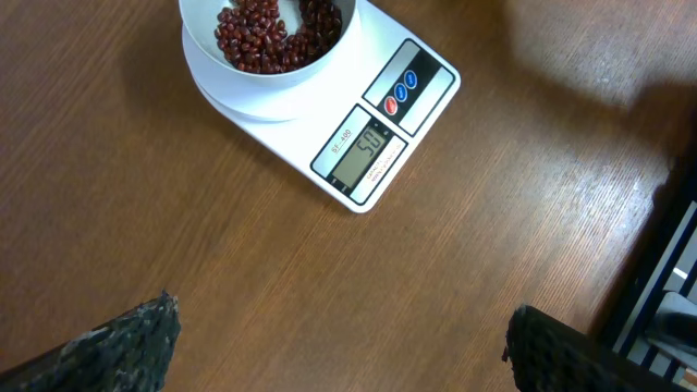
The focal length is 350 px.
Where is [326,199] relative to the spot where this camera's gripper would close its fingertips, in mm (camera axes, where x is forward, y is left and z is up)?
(214, 19, 31)

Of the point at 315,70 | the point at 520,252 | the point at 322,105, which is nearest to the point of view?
the point at 315,70

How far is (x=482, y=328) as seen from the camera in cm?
30.3

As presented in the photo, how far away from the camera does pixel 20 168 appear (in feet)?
1.00

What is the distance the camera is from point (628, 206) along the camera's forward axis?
1.044ft

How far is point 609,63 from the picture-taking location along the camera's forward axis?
33.0 centimetres

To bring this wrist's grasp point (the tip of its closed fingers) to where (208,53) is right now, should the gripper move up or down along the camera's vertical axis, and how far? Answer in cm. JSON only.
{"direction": "up", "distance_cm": 12.7}

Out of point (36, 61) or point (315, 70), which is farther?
point (36, 61)

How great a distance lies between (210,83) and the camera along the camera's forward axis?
27.8 centimetres

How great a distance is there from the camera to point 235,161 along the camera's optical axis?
310mm

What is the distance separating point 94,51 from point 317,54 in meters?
0.21

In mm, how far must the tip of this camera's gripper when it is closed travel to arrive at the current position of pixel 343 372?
230

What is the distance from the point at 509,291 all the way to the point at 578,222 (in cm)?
9.0

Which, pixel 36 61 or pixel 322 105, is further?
pixel 36 61

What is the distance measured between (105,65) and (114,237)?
155 mm

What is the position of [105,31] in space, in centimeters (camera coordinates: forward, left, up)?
(31.9, 22.2, 15.1)

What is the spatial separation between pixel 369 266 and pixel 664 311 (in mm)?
245

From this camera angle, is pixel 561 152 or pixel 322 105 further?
pixel 561 152

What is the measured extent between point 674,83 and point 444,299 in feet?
0.98

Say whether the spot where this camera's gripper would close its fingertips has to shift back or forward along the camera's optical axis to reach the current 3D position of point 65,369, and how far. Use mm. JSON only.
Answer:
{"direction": "back", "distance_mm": 36}

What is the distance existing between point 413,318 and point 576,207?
0.584 ft

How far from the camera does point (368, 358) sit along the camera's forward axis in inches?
11.70

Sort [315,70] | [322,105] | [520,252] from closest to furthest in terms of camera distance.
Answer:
1. [315,70]
2. [322,105]
3. [520,252]

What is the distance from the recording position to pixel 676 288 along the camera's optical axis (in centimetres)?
29.4

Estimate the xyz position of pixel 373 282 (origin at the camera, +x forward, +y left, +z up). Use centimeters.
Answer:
(30.4, -2.0, -7.4)

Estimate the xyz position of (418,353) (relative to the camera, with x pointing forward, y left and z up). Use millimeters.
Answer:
(299, -59, -133)

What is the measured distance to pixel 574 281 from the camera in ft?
1.02
